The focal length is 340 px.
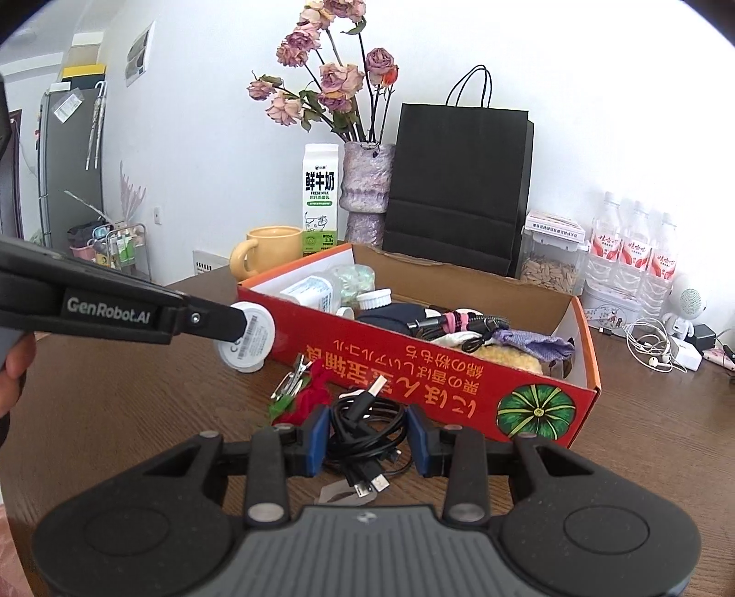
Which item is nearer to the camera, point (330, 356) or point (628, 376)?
point (330, 356)

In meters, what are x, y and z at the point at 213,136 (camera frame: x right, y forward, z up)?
(-0.569, 1.015, 0.720)

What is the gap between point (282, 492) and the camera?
0.06 metres

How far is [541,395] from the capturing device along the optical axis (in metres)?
0.22

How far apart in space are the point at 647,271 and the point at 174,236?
171.8 centimetres

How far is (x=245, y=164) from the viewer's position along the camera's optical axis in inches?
38.32

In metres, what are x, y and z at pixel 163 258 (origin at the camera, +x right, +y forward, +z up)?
(-1.053, 1.500, 0.377)

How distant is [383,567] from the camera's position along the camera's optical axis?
0.04 m

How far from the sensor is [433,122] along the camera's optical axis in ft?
1.76

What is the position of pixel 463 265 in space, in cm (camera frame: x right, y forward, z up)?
(17.3, 59.8, 12.0)

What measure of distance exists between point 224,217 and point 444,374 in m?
1.13

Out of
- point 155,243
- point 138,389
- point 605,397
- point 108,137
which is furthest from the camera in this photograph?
point 108,137

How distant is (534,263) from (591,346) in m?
0.31

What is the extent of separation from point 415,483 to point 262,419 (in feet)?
0.43

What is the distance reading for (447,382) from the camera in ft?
0.82

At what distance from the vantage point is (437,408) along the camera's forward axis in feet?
0.86

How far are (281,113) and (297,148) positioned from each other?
0.986 ft

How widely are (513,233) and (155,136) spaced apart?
1.69 m

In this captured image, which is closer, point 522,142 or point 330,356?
point 330,356

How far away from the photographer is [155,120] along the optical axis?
121.0cm

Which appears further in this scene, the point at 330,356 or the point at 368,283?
the point at 368,283

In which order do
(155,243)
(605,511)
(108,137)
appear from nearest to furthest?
(605,511)
(155,243)
(108,137)

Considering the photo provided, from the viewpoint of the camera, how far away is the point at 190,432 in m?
0.23
